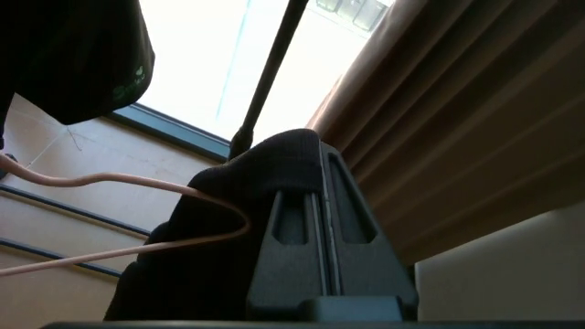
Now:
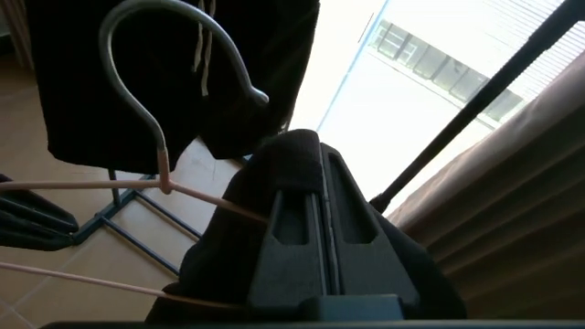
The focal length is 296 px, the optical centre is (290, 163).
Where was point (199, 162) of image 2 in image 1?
[73, 132]
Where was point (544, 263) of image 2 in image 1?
[422, 164]
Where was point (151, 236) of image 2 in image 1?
[27, 229]
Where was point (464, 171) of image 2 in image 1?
[343, 90]
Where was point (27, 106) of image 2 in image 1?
out of view
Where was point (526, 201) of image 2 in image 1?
[400, 109]
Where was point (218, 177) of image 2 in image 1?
[102, 146]
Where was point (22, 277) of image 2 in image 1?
out of view
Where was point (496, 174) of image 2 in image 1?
[371, 87]
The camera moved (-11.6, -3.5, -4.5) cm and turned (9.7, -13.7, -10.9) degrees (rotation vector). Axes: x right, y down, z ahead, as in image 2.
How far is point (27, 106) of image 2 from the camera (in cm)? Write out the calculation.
Same point in image 1: out of view, so can't triangulate
Depth by eye ~ 128.5 cm
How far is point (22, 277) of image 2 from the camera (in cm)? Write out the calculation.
Same point in image 1: out of view, so can't triangulate
Depth by eye ~ 93.3 cm
